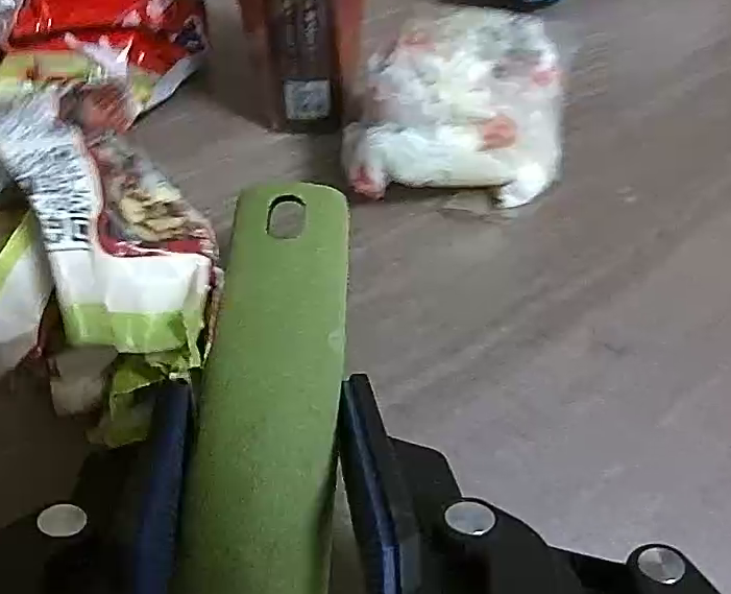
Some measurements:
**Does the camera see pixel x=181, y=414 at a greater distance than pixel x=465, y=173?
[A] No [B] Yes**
A

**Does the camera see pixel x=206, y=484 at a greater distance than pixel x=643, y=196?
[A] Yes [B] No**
B

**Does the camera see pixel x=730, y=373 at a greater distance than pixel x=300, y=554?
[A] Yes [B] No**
A

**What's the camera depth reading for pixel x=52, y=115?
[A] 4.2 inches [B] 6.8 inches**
A

